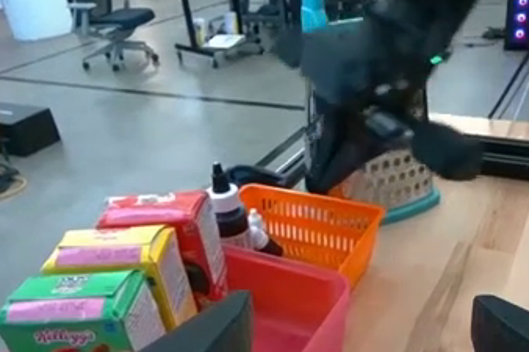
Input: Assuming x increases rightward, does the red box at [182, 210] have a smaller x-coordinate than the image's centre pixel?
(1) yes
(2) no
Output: (1)
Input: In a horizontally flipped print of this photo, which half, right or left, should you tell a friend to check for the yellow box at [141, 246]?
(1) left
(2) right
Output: (2)
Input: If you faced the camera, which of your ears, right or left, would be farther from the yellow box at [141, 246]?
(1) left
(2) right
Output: (1)
